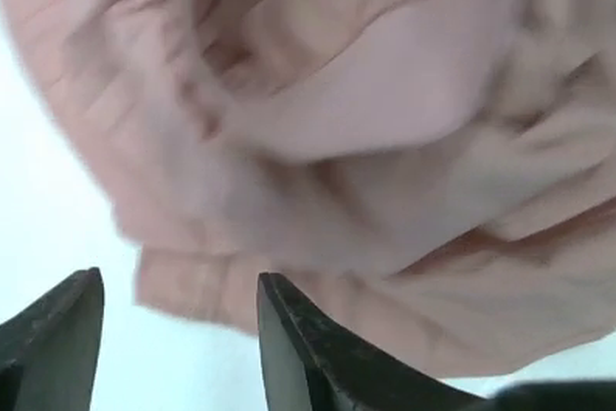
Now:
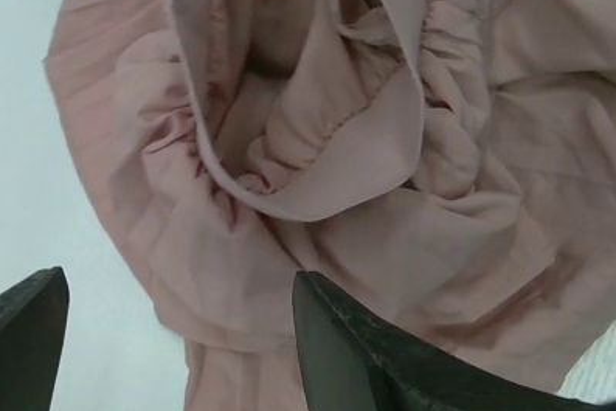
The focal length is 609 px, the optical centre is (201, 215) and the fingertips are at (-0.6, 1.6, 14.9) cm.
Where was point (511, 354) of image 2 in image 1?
[569, 279]
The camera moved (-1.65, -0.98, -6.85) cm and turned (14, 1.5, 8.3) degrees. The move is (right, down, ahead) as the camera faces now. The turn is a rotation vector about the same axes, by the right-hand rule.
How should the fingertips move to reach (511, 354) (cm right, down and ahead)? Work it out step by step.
Match in image 1: (569, 279)
Lens distortion: small
Corrected for the turn = (569, 279) rotated by (-14, -1.5, -8.3) degrees = (580, 378)
Disparity in x = 580 - 511 = 69 px
Pixels from centre = 580 - 201 = 379 px
Depth = (focal length * move right - pixels from centre * move ahead) / disparity = (609 * (-1.65) - 379 * (-6.85)) / 69 = (-1004.85 - (-2596.15)) / 69 = 1591.3 / 69 = 23.1 cm
Right of the camera = (x - centre x) * depth / focal length = (511 - 201) * 23.1 / 609 = 11.8 cm
Down from the camera = (y - centre y) * depth / focal length = (354 - 215) * 23.1 / 609 = 5.3 cm
Offset = (right, down, depth) - fingertips = (11.8, 5.3, 23.1) - (-0.6, 1.6, 14.9) = (12.4, 3.7, 8.2) cm
Is that point where the fingertips would close? no
